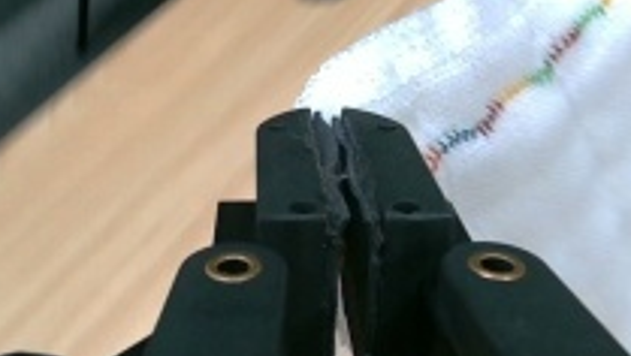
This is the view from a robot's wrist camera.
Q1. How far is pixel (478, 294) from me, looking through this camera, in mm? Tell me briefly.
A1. The distance from the camera to pixel (478, 294) is 70 mm.

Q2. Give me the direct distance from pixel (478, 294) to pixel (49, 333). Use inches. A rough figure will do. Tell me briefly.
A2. The direct distance between pixel (478, 294) and pixel (49, 333) works out to 11 in.

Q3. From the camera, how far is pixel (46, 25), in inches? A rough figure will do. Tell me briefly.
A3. The depth of pixel (46, 25) is 64 in.

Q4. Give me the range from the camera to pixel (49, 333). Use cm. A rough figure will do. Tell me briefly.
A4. Pixel (49, 333) sits 30 cm from the camera.

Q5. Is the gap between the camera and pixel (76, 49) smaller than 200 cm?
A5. yes

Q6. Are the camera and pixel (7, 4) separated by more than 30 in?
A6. yes

